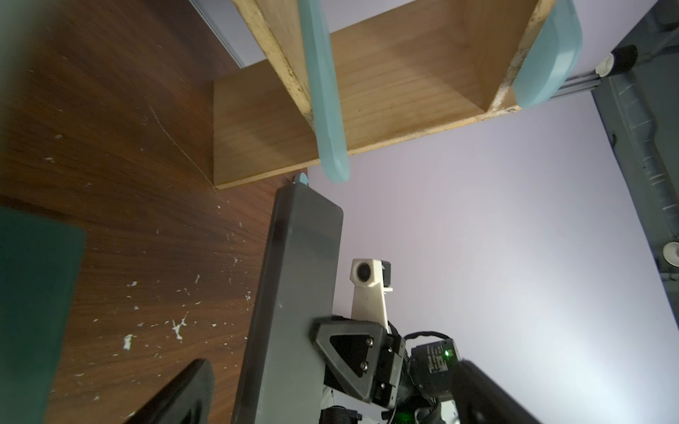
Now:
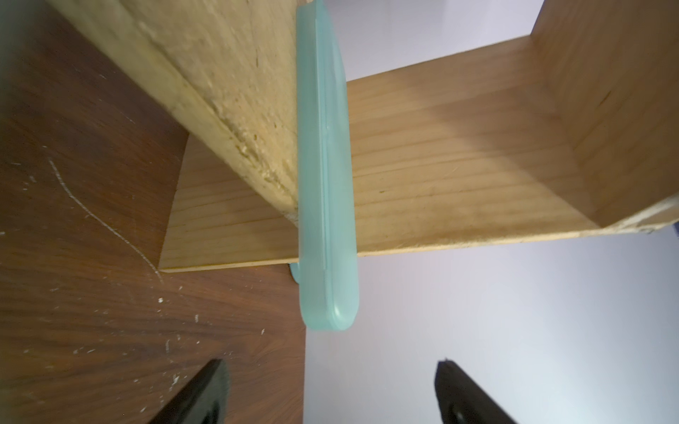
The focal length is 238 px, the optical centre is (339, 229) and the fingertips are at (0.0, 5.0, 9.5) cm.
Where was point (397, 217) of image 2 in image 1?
[370, 125]
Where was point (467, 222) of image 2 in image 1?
[412, 121]
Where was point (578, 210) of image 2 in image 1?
[474, 103]
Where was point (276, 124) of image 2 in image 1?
[298, 59]
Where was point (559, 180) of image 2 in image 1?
[466, 87]
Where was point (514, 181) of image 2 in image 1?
[440, 91]
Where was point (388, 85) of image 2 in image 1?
[359, 33]
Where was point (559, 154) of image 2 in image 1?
[467, 70]
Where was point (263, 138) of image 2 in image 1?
[295, 66]
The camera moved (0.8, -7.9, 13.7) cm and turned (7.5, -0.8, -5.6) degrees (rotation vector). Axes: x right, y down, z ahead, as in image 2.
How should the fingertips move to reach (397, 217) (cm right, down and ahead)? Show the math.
In image 1: (370, 125)
Lens distortion: small, but non-square pixels can throw off triangulation
Estimated depth ≈ 21.8 cm
Right of the camera = (x − centre x) × depth / focal length = (397 − 339) × 21.8 / 238 = 5.3 cm
Down from the camera = (y − centre y) × depth / focal length = (217 − 229) × 21.8 / 238 = -1.1 cm
Offset = (right, down, depth) − fingertips = (5.3, -1.1, 21.8) − (0.0, 5.0, 9.5) = (5.3, -6.1, 12.3) cm
Between the fingers? no
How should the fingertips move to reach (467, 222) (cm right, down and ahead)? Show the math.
In image 1: (412, 121)
Lens distortion: small, but non-square pixels can throw off triangulation
Estimated depth ≈ 20.0 cm
Right of the camera = (x − centre x) × depth / focal length = (467 − 339) × 20.0 / 238 = 10.8 cm
Down from the camera = (y − centre y) × depth / focal length = (222 − 229) × 20.0 / 238 = -0.6 cm
Offset = (right, down, depth) − fingertips = (10.8, -0.6, 20.0) − (0.0, 5.0, 9.5) = (10.8, -5.6, 10.5) cm
Between the fingers? no
